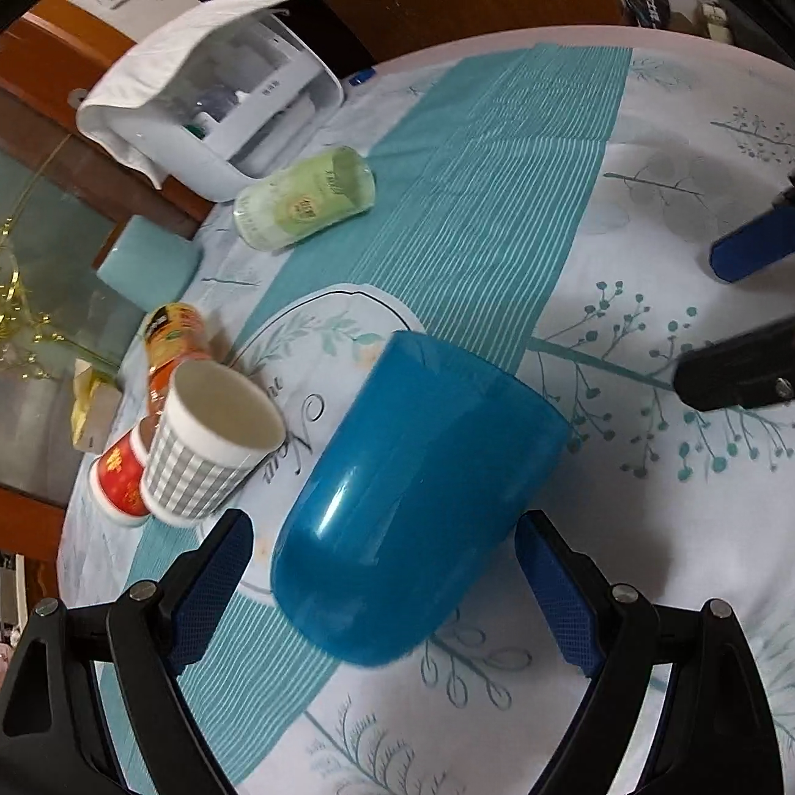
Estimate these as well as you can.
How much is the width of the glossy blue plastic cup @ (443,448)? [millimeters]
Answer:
Approx. 60 mm
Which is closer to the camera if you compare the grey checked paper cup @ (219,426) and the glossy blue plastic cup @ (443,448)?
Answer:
The glossy blue plastic cup
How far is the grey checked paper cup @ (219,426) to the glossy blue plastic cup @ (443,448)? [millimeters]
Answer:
Approx. 122 mm
